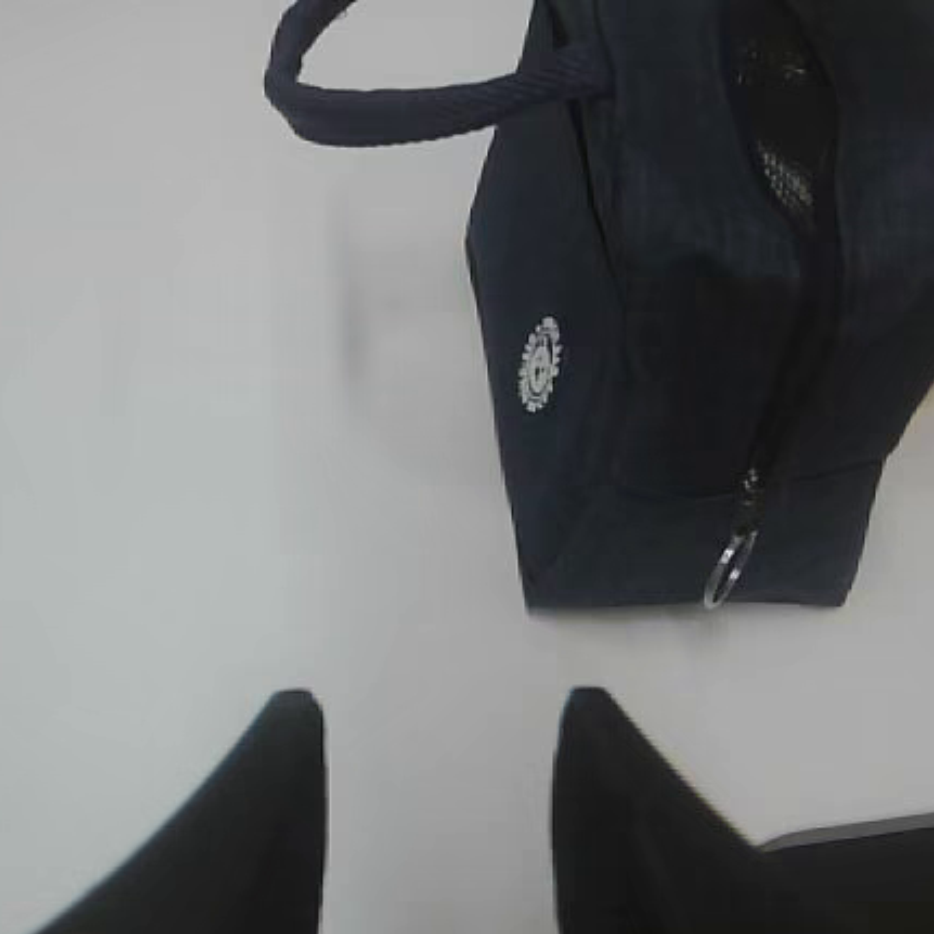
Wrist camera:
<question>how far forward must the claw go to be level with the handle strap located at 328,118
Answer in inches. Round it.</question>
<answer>10 inches.</answer>
